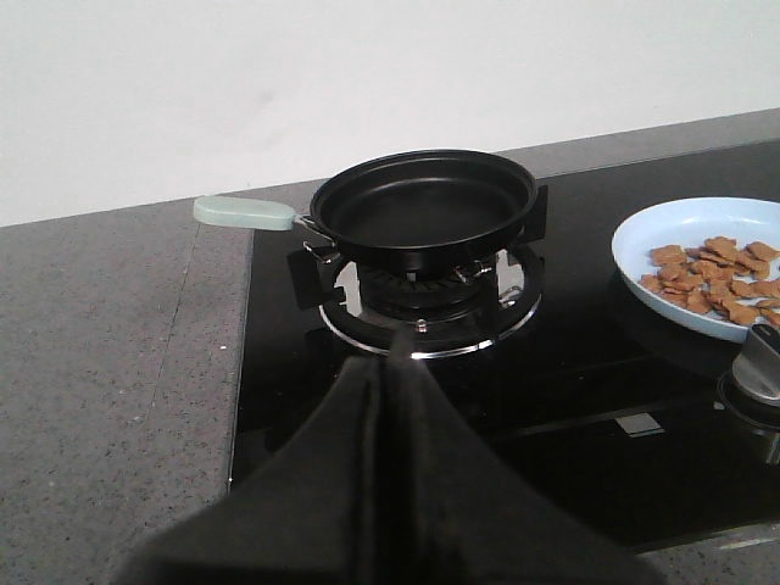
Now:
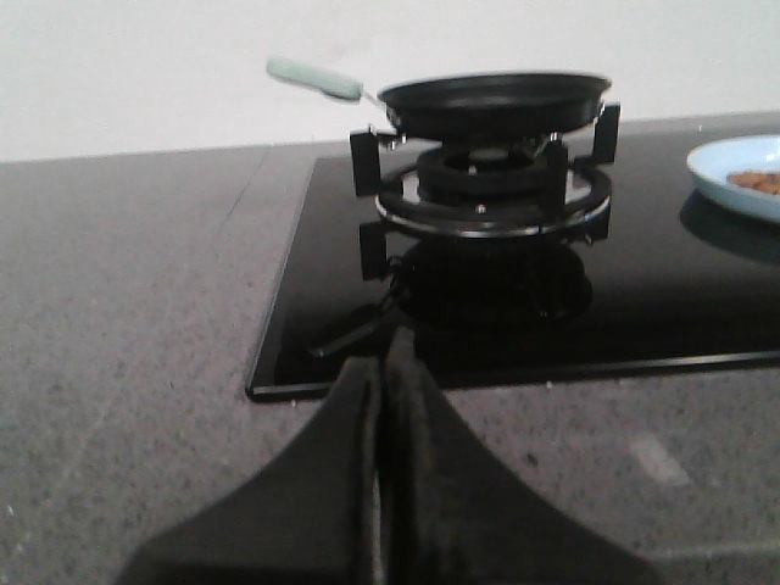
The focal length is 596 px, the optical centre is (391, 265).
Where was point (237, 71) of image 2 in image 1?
[160, 127]
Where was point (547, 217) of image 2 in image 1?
[483, 336]
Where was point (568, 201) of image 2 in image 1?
[503, 303]
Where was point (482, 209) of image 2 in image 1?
[421, 326]
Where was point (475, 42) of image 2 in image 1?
[405, 79]
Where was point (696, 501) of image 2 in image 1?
out of view
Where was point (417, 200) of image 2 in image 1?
[359, 309]
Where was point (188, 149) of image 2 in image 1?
[119, 207]
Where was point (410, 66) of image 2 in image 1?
[340, 107]
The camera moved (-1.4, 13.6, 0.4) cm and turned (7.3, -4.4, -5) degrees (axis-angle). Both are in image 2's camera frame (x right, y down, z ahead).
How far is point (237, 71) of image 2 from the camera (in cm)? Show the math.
In image 1: (160, 127)
Lens distortion: small
Without the rotation = (160, 127) rotated by (-7.3, 4.4, 5) degrees = (225, 191)
Parallax in y = 191 − 71 = 120 px
Pixels from centre = 191 − 265 = -74 px
Depth = (focal length × move down − pixels from centre × move ahead) / parallax = (596 × 13.6 − (-74) × 0.4) / 120 = (8105.6 − (-29.6)) / 120 = 8135.2 / 120 = 67.8 cm
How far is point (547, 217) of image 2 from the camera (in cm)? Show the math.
In image 1: (483, 336)
Lens distortion: small
Without the rotation = (483, 336) rotated by (-7.3, 4.4, 5) degrees = (523, 426)
Parallax in y = 426 − 217 = 209 px
Pixels from centre = 426 − 265 = 161 px
Depth = (focal length × move down − pixels from centre × move ahead) / parallax = (596 × 13.6 − 161 × 0.4) / 209 = (8105.6 − 64.4) / 209 = 8041.2 / 209 = 38.5 cm
